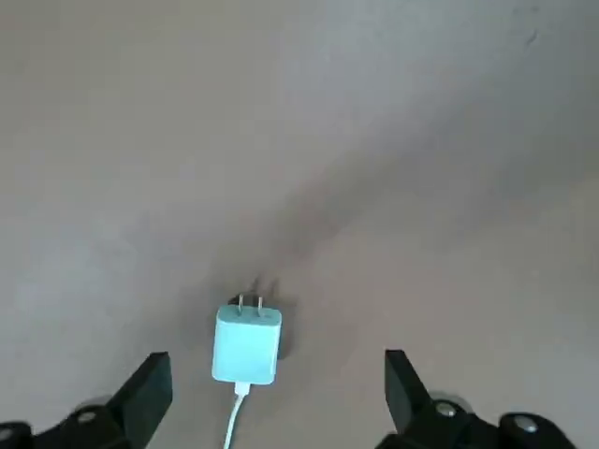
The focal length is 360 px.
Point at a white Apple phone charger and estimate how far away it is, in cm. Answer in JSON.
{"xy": [246, 344], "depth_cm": 23.2}
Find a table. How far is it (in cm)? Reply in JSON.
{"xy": [422, 141], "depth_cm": 23.4}
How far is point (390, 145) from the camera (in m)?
0.23
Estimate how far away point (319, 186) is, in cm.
23.9
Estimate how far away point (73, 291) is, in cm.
24.9
